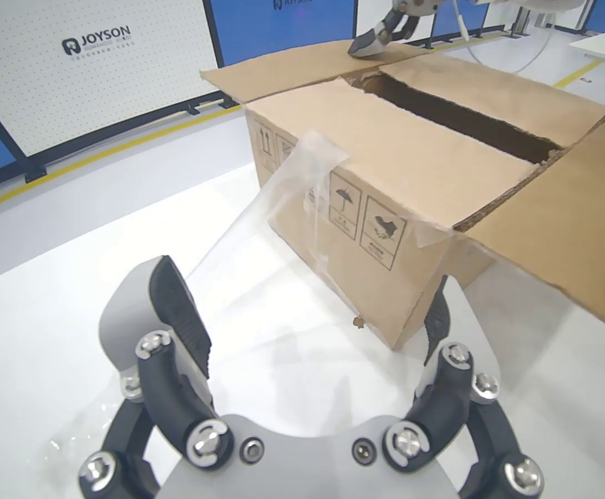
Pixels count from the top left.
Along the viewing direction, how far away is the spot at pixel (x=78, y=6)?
~1449 mm
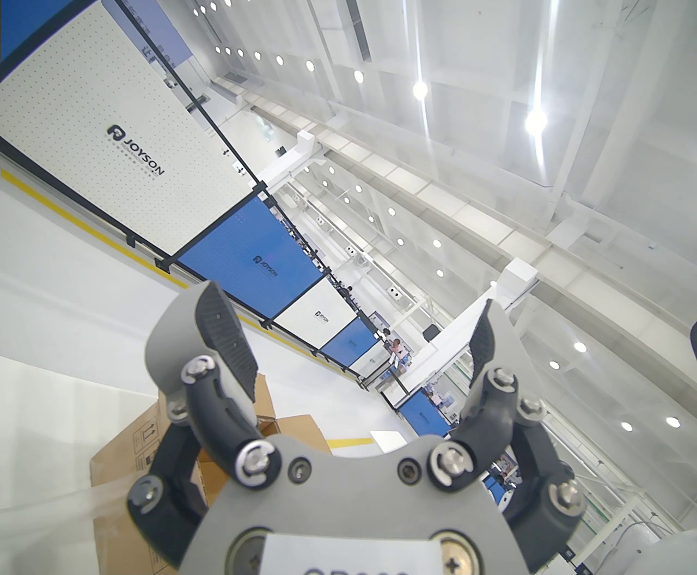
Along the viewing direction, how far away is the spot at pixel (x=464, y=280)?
~10247 mm
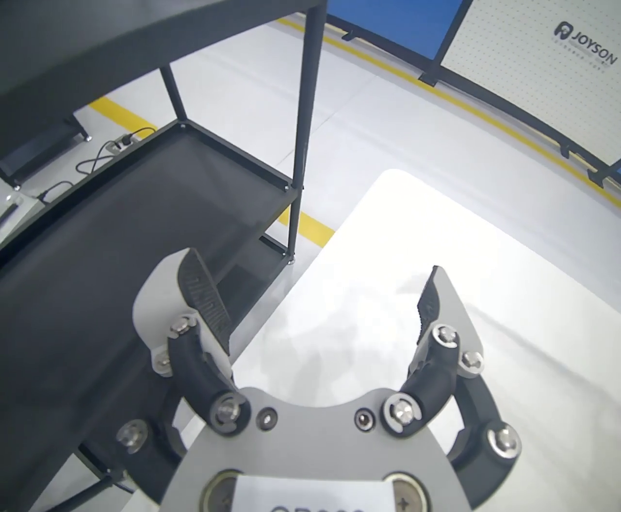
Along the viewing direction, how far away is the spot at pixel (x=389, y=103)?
~1493 mm
